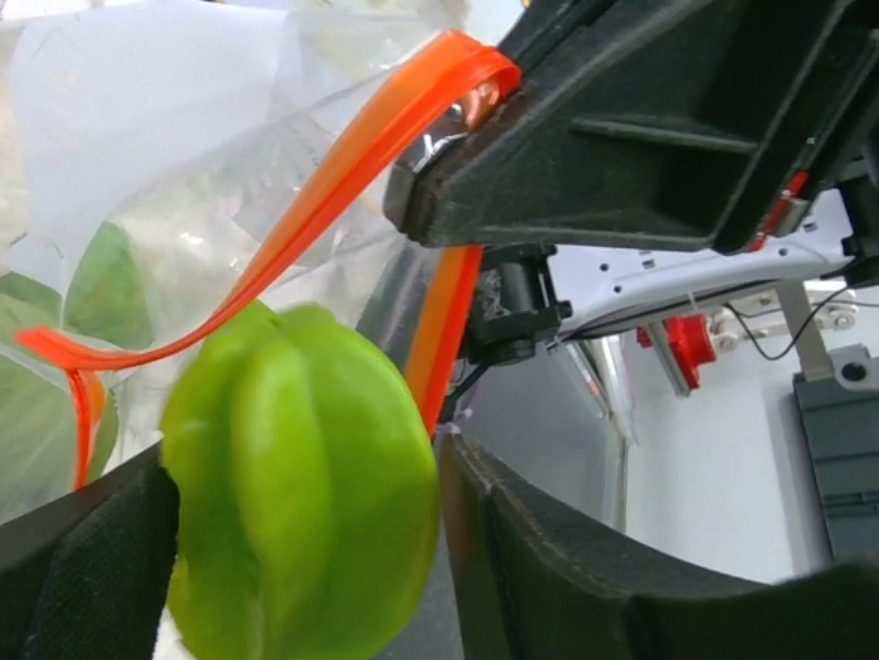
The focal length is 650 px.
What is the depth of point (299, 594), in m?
0.13
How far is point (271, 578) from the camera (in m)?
0.12
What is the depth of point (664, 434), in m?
2.71
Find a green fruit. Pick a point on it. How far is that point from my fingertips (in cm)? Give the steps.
Where the fingertips would meet: pixel (313, 448), depth ≈ 14.9 cm
Green fruit: pixel (298, 448), depth ≈ 12.1 cm
Ahead = object depth - fingertip depth = 12.1 - 14.9 = -2.8 cm
Right of the fingertips ≈ -0.2 cm
Down from the fingertips ≈ -0.3 cm
Straight-line distance = √(ahead² + right² + down²) = √((-2.8)² + (-0.2)² + (-0.3)²) = 2.8 cm
